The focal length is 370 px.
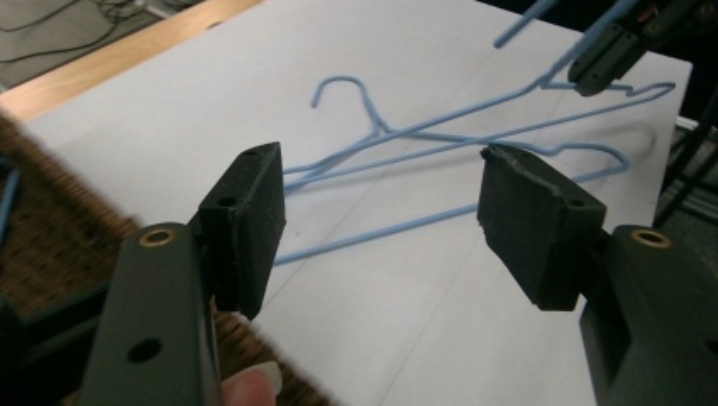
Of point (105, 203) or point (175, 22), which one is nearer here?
point (105, 203)

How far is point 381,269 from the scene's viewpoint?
0.257 metres

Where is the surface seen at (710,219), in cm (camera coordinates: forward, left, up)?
(92.3, -88.8, -4.0)

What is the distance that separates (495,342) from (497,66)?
311 millimetres

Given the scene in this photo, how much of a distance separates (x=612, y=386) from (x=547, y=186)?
41 millimetres

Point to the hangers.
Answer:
(473, 144)

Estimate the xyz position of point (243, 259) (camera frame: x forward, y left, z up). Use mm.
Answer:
(80, 25, -12)

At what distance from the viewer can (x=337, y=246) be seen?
0.267 m

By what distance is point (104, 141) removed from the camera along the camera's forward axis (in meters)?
0.322

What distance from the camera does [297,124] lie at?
34.5 cm

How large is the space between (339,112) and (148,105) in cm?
18.5

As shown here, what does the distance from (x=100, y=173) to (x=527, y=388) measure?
34.9cm

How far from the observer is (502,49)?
0.433 m

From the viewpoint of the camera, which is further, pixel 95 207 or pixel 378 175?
pixel 378 175

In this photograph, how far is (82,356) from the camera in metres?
0.065

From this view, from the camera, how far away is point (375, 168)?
315mm

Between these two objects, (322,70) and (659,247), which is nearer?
(659,247)

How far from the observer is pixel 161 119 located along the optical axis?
1.121 ft
